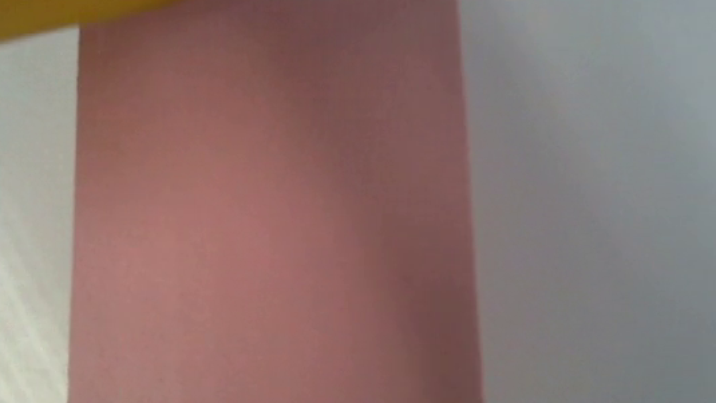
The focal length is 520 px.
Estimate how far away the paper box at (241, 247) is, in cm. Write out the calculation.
Actual size ≈ 4.2 cm
Edges: (74, 247), (471, 247)
Size in pixels = 471 − 74 = 397 px
Depth = focal length × actual size / size in pixels = 520 × 4.2 / 397 = 5.5 cm
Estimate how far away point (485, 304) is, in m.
0.15
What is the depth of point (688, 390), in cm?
15.9
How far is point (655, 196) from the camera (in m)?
0.16
